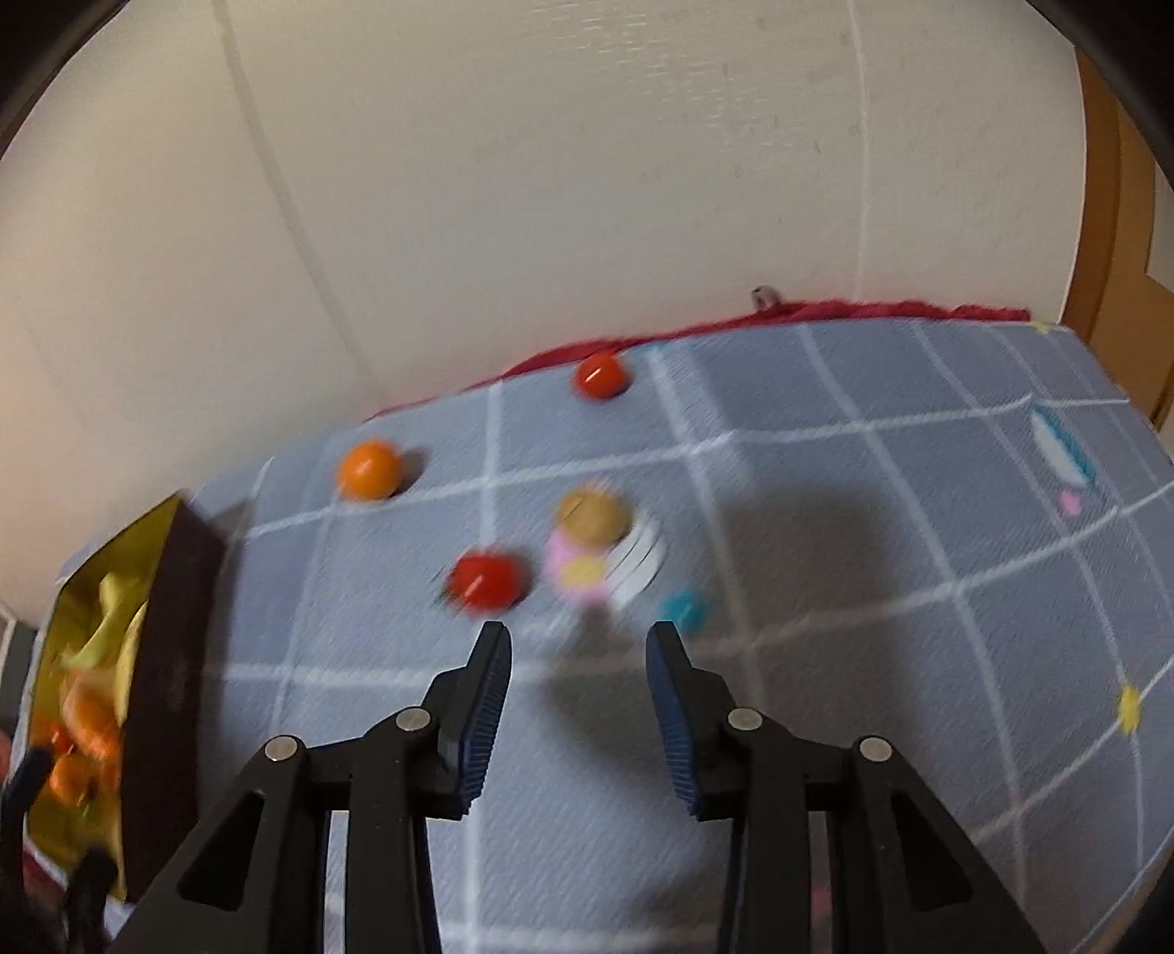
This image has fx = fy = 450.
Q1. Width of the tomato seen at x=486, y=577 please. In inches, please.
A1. 1.3 in.

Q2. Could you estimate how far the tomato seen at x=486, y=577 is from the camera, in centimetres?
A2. 17.7 cm.

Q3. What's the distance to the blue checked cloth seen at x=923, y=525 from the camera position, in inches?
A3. 6.6 in.

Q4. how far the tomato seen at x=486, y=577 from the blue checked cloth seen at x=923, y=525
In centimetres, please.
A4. 20.3 cm.

